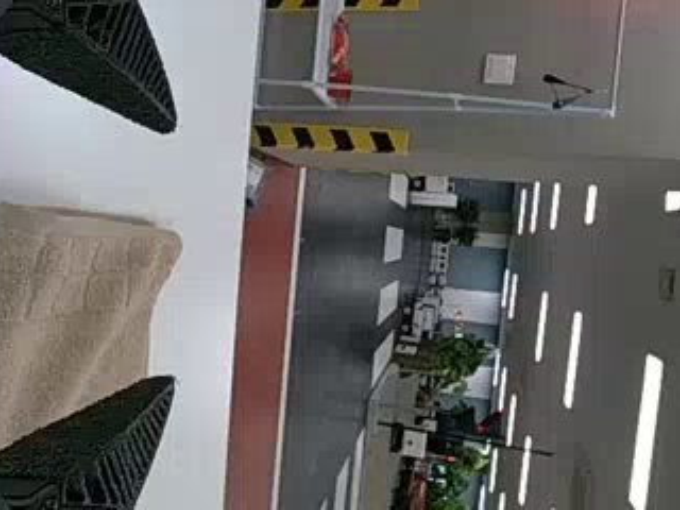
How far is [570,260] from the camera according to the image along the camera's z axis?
663.4 centimetres

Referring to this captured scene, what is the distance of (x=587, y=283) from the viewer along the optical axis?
5613 mm

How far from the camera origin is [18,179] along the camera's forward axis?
1.045ft

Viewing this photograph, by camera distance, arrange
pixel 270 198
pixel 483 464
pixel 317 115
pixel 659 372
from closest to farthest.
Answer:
pixel 317 115 < pixel 270 198 < pixel 659 372 < pixel 483 464

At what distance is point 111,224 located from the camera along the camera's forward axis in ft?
1.193

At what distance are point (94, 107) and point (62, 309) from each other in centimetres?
16.0

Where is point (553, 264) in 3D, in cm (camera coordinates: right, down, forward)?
(371.8, 16.5, 781.6)

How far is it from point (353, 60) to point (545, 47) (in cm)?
81.9

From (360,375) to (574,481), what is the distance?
2.829m

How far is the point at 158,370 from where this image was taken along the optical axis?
0.471 metres

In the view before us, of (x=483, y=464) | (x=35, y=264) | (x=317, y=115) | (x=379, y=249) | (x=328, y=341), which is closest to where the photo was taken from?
(x=35, y=264)

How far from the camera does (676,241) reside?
3.381m

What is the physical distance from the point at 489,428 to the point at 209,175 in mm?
6889

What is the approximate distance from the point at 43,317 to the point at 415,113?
1.882 meters

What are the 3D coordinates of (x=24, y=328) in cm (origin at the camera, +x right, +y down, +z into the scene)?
(-19.7, 4.6, 29.5)

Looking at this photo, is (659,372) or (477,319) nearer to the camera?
(659,372)

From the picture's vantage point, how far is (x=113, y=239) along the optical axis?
1.215 feet

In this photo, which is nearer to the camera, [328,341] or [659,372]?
[659,372]

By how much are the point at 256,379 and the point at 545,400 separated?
6.203 metres

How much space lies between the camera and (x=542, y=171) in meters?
2.240

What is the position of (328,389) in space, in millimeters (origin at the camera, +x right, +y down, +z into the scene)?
(-105, 1291, 4423)

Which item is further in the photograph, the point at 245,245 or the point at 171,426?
the point at 245,245

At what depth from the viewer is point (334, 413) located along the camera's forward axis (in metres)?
4.783
